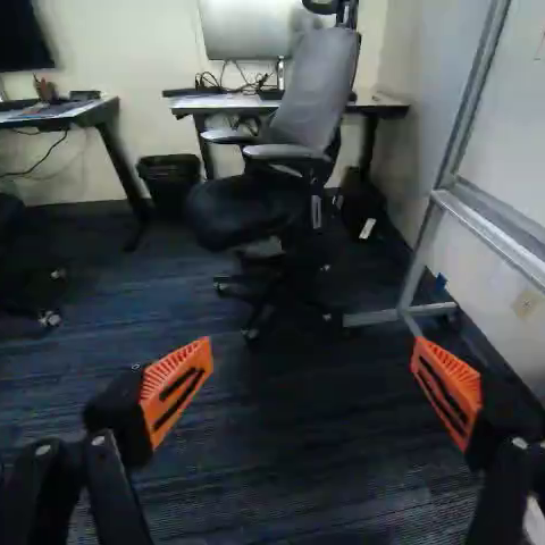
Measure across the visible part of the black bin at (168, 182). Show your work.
Real size ≈ 41.9 cm
Opposite edges: (168, 156), (168, 219)
Apparent size = 219 - 156 = 63 px
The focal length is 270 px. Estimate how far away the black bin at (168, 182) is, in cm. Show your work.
Depth = focal length · real size / apparent size = 270 · 41.9 / 63 = 179.6 cm
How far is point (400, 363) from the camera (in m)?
1.104
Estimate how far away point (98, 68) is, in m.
1.506
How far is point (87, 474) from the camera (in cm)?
9.2
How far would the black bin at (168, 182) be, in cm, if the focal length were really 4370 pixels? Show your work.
Depth = focal length · real size / apparent size = 4370 · 41.9 / 63 = 2906.4 cm
